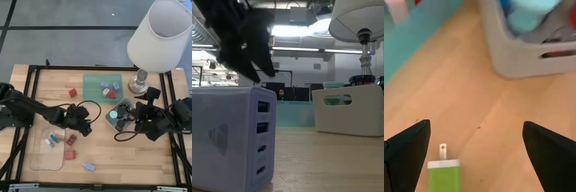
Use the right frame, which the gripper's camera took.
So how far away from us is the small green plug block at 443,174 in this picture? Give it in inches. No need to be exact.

I'd estimate 6 inches.

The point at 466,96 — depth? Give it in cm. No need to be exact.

Depth: 23 centimetres.

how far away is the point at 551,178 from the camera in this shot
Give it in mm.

Roughly 81 millimetres.

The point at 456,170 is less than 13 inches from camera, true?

Yes.

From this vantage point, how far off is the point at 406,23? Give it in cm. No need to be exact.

Estimated at 19 centimetres.

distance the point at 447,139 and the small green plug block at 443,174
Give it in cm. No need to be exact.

Somewhere around 5 centimetres.

